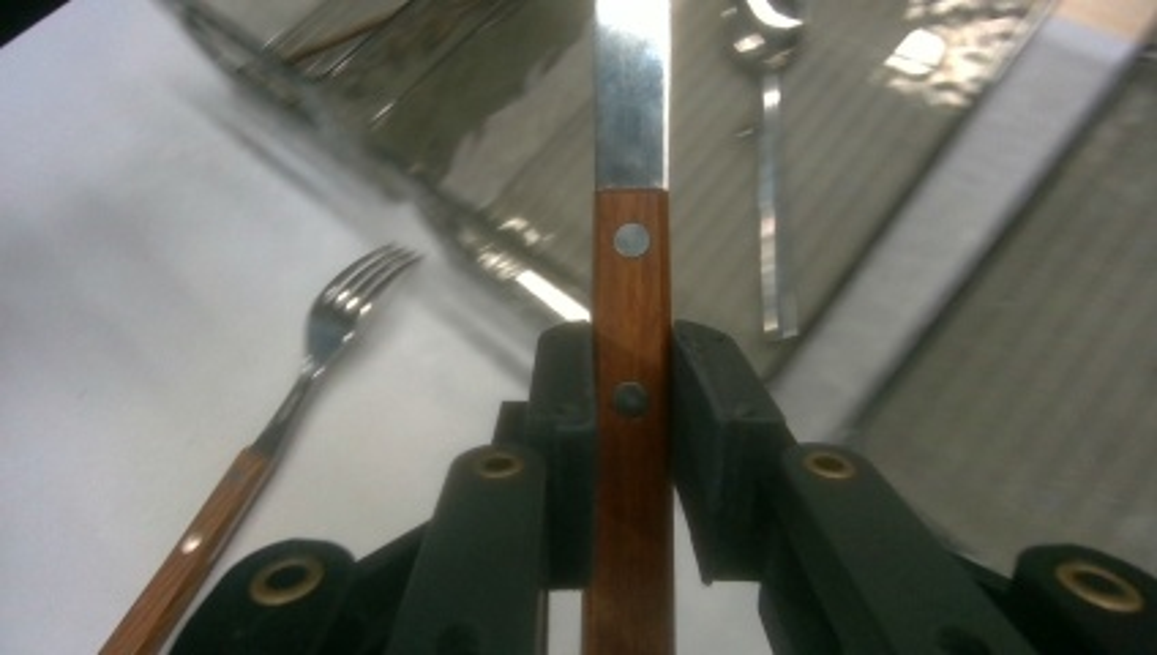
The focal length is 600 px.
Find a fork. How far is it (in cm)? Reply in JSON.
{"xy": [342, 304], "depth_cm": 24.3}
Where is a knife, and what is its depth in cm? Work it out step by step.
Position in the image: (628, 601)
Endpoints: (593, 327), (669, 327)
Span in the image = 669 - 593 = 76 px
Physical span ≈ 1.1 cm
Distance from the camera = focal length * physical span / span in the image = 600 * 1.1 / 76 = 8.7 cm
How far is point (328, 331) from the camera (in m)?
0.24
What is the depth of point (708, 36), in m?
0.29
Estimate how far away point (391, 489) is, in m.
0.23
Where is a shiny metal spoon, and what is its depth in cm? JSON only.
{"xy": [759, 28], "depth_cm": 27.0}
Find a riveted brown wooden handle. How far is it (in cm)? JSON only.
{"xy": [159, 607], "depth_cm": 21.0}
